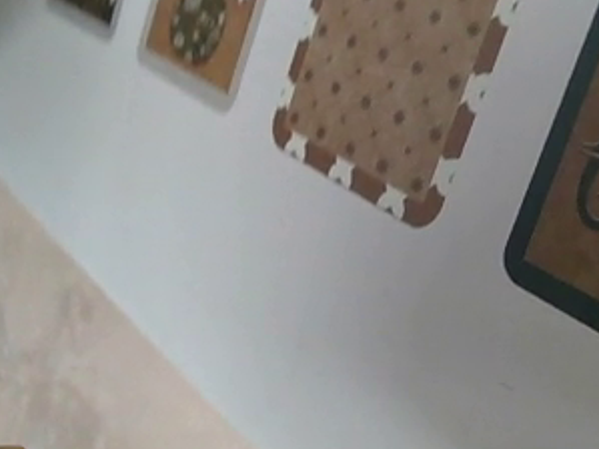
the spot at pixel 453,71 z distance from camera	4.1 inches
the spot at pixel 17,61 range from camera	8.4 inches
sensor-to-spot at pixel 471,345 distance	3.9 inches
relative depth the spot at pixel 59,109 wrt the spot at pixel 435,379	3.4 inches
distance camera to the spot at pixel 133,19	6.6 inches
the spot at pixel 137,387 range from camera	12.5 inches
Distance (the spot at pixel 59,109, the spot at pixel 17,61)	1.3 inches
